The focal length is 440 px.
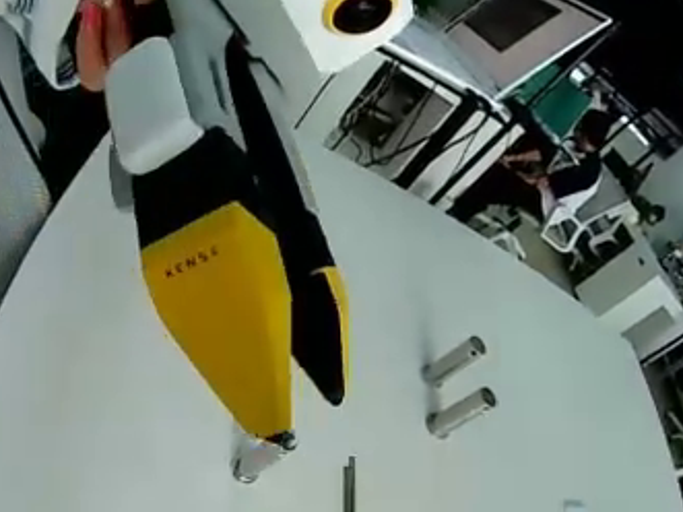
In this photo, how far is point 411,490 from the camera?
304mm

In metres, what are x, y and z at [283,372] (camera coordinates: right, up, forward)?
(-0.013, -0.027, 0.097)

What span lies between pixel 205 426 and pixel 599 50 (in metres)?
2.065

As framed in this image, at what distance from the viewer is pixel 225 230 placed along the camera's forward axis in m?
0.087

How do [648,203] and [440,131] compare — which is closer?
[440,131]

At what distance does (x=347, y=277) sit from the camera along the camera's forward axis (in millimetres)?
435

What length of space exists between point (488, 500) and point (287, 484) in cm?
20.6

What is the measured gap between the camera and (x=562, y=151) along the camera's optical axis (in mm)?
1659

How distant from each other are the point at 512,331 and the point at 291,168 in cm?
50.8

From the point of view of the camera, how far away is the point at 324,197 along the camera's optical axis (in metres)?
0.513

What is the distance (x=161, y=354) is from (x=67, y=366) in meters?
0.067

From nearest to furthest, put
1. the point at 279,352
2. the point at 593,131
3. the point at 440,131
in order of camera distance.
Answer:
the point at 279,352, the point at 440,131, the point at 593,131

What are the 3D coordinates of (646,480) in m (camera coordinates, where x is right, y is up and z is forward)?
(0.568, -0.371, 0.573)

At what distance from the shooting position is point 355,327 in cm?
39.3

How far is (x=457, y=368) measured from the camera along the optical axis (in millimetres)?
379

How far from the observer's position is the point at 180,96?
0.093 meters

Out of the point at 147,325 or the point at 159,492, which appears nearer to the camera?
the point at 159,492

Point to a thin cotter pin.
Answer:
(345, 504)
